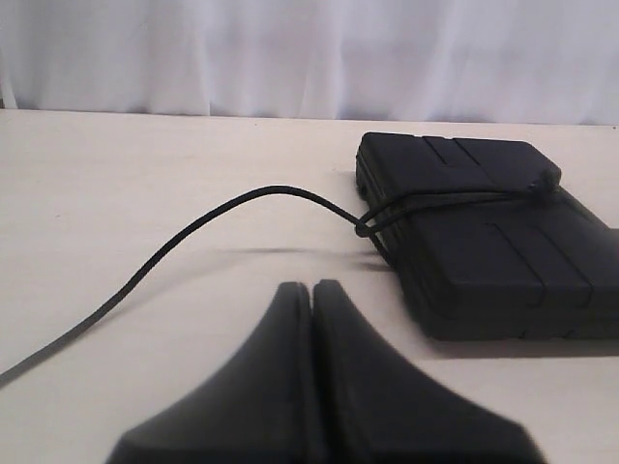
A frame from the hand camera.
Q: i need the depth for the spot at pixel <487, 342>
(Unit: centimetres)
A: 37.3
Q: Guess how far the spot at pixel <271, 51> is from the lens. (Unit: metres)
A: 0.632
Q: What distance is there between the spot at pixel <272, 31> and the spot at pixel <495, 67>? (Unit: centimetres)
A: 34.4
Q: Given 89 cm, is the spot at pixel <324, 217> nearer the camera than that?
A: Yes
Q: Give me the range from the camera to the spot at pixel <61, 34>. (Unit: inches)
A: 22.0
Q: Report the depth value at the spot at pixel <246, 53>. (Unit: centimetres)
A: 62.6
